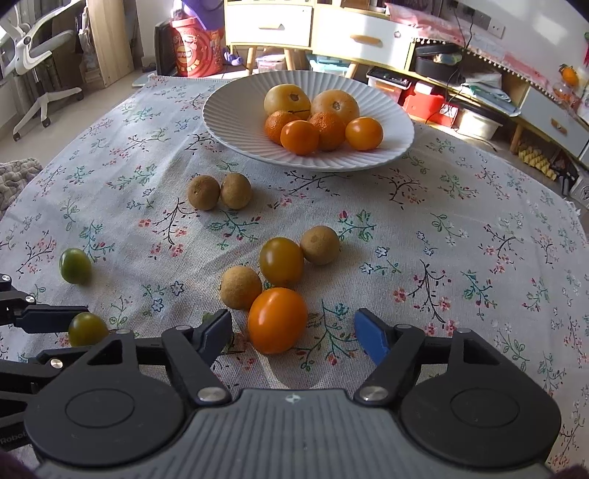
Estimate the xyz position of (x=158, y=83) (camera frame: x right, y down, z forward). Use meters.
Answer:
(-0.218, -0.273, 0.348)

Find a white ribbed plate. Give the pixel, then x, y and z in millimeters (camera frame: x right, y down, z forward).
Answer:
[228, 110], at (-63, -139, 243)

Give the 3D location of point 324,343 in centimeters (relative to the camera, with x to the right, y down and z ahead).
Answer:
(1.8, 5.2, 14.8)

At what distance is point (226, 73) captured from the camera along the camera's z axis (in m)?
1.10

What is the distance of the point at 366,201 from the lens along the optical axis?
211 millimetres

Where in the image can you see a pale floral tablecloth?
(460, 235)

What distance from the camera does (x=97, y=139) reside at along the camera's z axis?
263 millimetres

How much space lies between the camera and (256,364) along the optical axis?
14.3 cm

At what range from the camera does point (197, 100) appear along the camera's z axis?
0.30 metres

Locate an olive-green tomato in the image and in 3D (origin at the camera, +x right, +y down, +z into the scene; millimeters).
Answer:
(281, 259), at (-6, 6, 161)

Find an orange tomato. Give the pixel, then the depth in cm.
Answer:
[278,320], 13.6 cm

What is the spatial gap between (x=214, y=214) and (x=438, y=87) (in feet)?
3.66

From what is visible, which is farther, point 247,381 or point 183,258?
point 183,258

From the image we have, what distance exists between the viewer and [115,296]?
158 mm

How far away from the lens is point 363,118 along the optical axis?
0.684ft

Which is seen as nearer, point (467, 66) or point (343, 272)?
point (343, 272)

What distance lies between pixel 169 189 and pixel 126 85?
1558 millimetres

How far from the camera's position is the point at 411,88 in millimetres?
925

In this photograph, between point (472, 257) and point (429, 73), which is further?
point (429, 73)

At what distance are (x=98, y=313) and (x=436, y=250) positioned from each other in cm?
25.2

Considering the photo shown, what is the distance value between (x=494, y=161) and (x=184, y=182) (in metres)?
0.38
